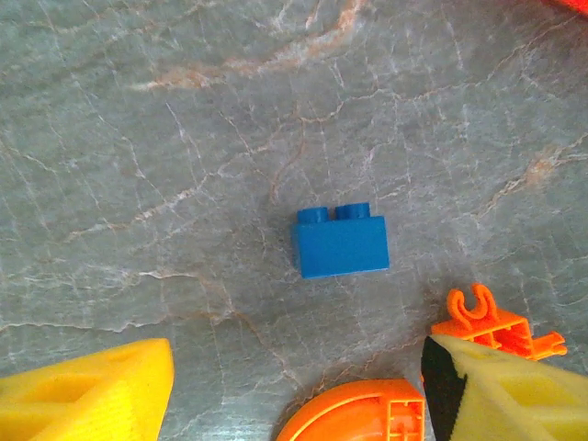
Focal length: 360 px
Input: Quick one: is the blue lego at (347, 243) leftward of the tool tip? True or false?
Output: false
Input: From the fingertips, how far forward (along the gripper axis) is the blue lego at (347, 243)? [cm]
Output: 4.2
